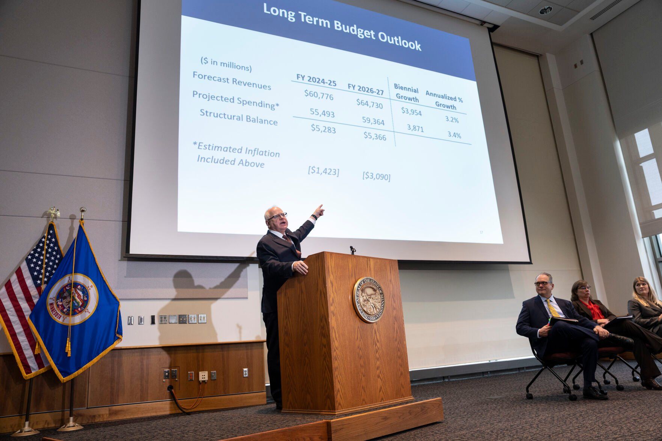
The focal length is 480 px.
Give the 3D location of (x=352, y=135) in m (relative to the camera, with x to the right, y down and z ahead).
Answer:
(0.22, -0.88, 4.96)

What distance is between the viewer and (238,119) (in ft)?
14.5

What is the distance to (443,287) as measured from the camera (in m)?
5.45

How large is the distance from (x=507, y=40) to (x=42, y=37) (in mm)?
6104

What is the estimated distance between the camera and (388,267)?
116 inches

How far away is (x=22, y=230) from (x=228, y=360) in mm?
1897

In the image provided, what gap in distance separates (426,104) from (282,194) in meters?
2.25

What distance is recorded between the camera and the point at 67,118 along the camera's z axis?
13.4 feet

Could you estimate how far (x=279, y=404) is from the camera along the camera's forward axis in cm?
294

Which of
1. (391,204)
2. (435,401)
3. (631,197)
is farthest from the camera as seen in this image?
(631,197)

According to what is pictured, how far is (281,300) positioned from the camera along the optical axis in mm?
2834

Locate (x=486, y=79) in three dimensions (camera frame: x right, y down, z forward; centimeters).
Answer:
(205, -186, 634)

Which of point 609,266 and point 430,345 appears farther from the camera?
point 609,266

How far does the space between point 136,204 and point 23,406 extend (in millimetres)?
1634

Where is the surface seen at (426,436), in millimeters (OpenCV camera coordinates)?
(475, 1082, 2402)

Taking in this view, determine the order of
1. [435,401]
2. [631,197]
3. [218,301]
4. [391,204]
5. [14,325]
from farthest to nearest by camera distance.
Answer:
[631,197]
[391,204]
[218,301]
[14,325]
[435,401]

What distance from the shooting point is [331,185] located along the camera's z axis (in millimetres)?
4668

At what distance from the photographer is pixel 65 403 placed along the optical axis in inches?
135

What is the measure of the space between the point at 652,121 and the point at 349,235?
4.71 meters

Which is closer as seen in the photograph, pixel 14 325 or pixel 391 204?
pixel 14 325

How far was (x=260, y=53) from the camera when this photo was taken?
4.74 m

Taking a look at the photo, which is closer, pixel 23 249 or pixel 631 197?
pixel 23 249

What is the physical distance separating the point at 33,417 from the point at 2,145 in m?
2.09
